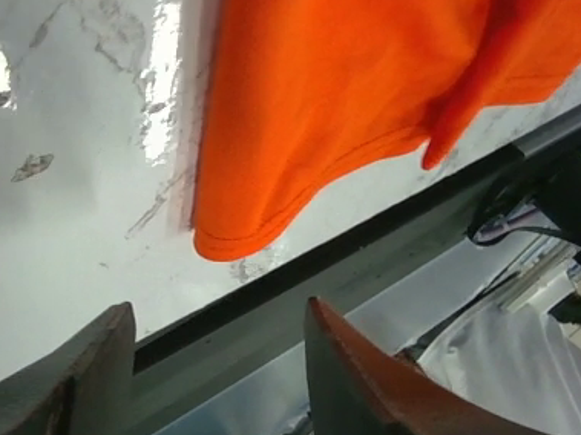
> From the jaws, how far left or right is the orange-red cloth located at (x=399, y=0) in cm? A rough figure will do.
My estimate is 5cm to the right.
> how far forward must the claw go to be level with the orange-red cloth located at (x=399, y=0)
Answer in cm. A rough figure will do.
Roughly 7cm.
